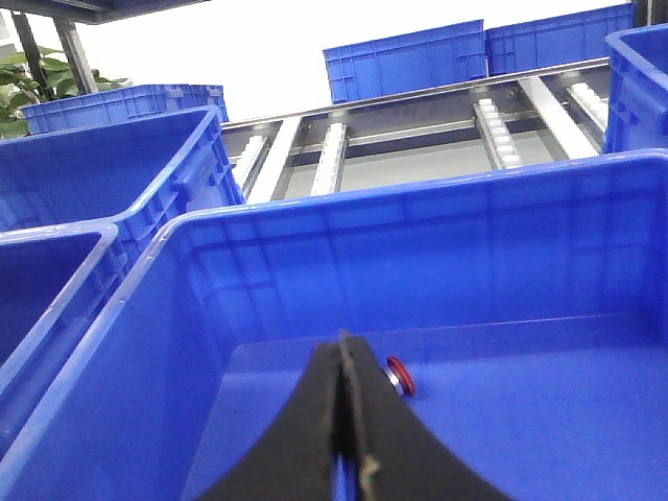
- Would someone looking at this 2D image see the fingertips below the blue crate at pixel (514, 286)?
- Yes.
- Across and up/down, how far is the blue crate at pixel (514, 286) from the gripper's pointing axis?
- Right 163 millimeters, down 136 millimeters.
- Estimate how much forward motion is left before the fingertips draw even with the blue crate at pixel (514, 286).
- About 331 millimeters.
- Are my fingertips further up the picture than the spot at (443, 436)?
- Yes.
